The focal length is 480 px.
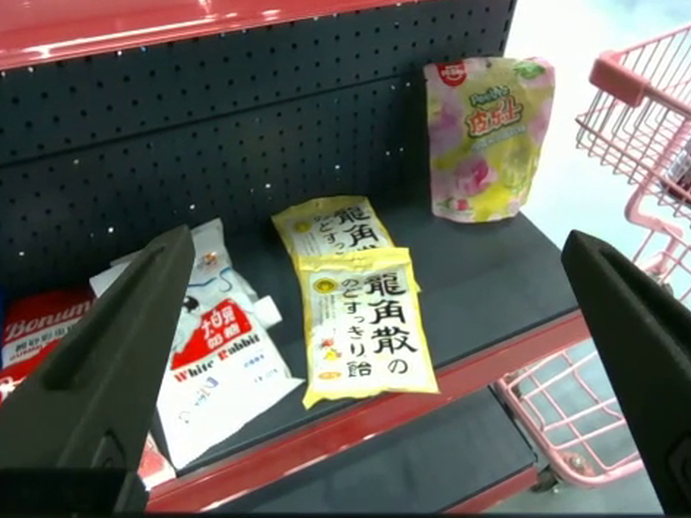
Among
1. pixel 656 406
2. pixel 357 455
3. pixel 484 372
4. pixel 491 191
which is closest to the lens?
pixel 656 406

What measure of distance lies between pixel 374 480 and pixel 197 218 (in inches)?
20.60

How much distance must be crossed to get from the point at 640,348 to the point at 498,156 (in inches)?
21.95

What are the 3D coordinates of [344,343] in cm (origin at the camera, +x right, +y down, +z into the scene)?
(-0.1, 8.8, 49.3)

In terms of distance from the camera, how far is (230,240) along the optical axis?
0.632 meters

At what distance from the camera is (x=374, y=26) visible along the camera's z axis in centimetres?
54.2

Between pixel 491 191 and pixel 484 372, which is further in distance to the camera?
pixel 491 191

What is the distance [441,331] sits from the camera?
53.2 centimetres

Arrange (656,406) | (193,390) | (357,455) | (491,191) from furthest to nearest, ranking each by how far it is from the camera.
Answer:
(357,455) → (491,191) → (193,390) → (656,406)

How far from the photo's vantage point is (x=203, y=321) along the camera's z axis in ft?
1.602

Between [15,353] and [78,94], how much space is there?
276 mm

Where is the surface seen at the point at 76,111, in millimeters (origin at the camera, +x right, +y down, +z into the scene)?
(-267, -147, 477)

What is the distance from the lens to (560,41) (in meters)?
2.383

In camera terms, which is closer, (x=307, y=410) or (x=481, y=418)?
(x=307, y=410)

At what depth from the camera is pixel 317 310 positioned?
20.61 inches

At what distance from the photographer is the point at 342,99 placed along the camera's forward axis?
584 millimetres

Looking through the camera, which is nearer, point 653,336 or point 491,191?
point 653,336

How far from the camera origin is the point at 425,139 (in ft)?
2.198

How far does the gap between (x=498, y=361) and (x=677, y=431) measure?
1.526 feet

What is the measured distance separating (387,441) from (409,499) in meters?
0.100

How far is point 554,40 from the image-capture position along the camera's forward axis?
239.5cm

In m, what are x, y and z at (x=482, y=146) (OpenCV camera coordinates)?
(0.173, -0.141, 0.604)

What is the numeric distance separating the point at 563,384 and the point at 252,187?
2.603 ft
